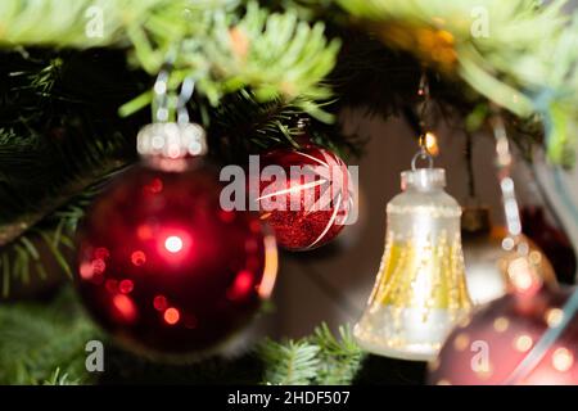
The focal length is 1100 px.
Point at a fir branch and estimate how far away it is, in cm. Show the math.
Pixel: (312, 358)
Endpoints: (265, 362), (362, 355)
Span in pixels = √((362 - 265)² + (362 - 355)²) = 97 px
True span ≈ 4.4 cm
Distance from the camera = focal length · true span / span in pixels = 1100 · 4.4 / 97 = 49.9 cm
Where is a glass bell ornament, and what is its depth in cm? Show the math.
Pixel: (418, 271)
Endpoints: (402, 358), (433, 168)
Span in pixels = √((433 - 402)² + (358 - 168)²) = 193 px
True span ≈ 6.9 cm
Distance from the camera = focal length · true span / span in pixels = 1100 · 6.9 / 193 = 39.3 cm
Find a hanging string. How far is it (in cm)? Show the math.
Pixel: (421, 121)
Endpoints: (416, 168), (424, 71)
Span in pixels = √((424 - 416)² + (168 - 71)²) = 97 px
True span ≈ 3.7 cm
Distance from the camera = focal length · true span / span in pixels = 1100 · 3.7 / 97 = 42.0 cm
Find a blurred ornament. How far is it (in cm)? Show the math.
Pixel: (172, 248)
Endpoints: (159, 76), (180, 358)
Span in pixels = √((180 - 159)² + (358 - 76)²) = 283 px
True span ≈ 8.3 cm
Distance from the camera = focal length · true span / span in pixels = 1100 · 8.3 / 283 = 32.3 cm
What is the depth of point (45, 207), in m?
0.43
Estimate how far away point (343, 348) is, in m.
0.50
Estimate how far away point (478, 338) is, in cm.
31.7
